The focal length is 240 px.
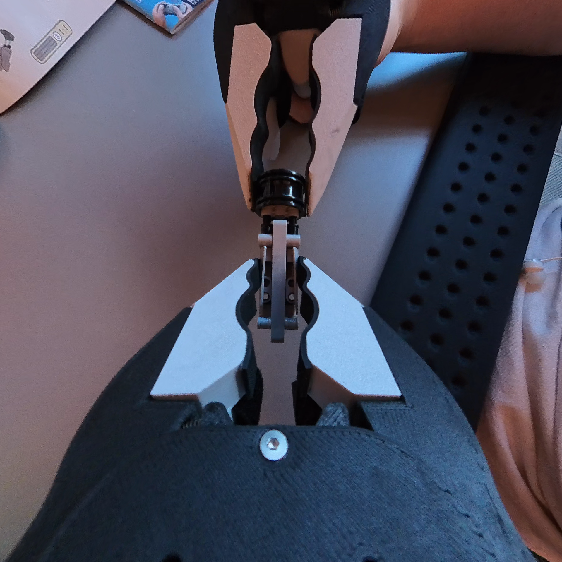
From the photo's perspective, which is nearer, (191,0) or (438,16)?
(438,16)

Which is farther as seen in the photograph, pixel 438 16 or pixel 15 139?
pixel 15 139

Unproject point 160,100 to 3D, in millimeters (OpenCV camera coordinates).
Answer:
(-116, -175, 228)

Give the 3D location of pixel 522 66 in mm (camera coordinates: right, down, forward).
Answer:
(229, -204, 224)

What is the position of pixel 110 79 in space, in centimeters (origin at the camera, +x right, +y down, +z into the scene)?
(-16.7, -19.7, 23.0)

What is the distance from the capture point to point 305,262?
124 mm

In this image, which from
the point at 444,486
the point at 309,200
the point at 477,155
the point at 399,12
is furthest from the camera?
the point at 477,155

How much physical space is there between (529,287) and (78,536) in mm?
280

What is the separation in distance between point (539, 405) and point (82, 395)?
1.103 feet

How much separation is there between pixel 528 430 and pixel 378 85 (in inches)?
12.86

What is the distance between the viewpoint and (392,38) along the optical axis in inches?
6.94

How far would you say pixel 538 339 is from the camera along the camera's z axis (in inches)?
6.79

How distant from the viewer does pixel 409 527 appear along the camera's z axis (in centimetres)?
4.0

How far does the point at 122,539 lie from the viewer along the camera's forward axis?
0.128ft

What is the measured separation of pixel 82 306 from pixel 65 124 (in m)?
0.174

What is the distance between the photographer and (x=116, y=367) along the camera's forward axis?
186mm

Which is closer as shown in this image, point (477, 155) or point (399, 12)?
point (399, 12)

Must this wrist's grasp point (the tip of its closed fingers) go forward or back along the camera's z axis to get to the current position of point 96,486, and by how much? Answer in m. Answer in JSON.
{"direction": "back", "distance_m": 0.108}

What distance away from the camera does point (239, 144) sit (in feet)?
0.467

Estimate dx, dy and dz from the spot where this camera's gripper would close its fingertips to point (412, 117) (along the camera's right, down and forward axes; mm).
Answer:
(132, -149, 83)

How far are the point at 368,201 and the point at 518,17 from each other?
181mm

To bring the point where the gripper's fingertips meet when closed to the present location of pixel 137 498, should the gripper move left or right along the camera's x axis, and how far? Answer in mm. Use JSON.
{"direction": "left", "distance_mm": 26}

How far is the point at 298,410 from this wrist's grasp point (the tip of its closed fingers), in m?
0.122

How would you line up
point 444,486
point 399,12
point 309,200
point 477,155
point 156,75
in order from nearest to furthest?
point 444,486, point 309,200, point 399,12, point 477,155, point 156,75

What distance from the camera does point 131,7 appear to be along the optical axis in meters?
0.246

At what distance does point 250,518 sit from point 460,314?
20.2 centimetres

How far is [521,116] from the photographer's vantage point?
0.702 feet
